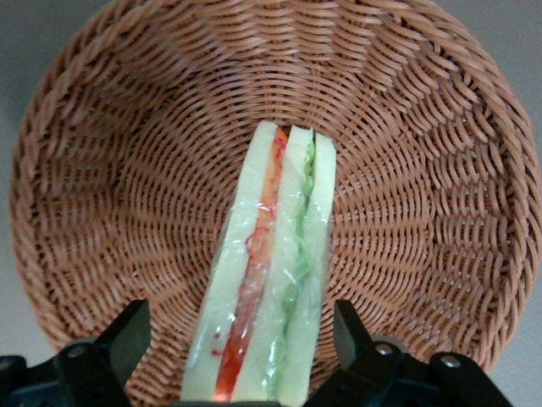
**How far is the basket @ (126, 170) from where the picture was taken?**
22.2 cm

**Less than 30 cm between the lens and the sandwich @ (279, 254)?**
yes

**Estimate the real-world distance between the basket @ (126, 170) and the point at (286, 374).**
16.9 cm

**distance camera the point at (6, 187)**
23.8 cm

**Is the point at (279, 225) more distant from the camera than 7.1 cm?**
yes

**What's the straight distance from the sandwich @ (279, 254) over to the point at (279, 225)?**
1.6 cm

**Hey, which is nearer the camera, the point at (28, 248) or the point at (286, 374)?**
the point at (286, 374)

